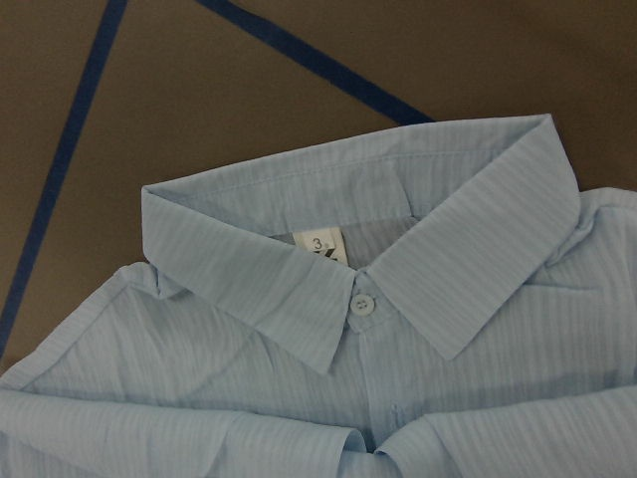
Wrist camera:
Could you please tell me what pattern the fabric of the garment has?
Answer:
The fabric has fine, thin stripes.
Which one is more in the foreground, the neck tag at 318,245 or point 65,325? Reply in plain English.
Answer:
Measured from the camera, the closer of the neck tag at 318,245 and point 65,325 is the neck tag at 318,245.
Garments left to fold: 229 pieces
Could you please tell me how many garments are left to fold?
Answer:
229 pieces
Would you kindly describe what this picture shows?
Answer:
A light blue collared shirt lies on a brown surface marked with dark blue lines, with its collar and neck tag in view.
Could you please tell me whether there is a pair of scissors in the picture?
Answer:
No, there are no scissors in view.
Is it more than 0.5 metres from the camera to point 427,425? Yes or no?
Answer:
no
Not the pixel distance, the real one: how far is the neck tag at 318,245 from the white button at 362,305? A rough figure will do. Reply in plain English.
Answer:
The distance from the neck tag at 318,245 to the white button at 362,305 is 0.04 metres.
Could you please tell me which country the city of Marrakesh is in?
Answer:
Marrakesh is in Morocco.
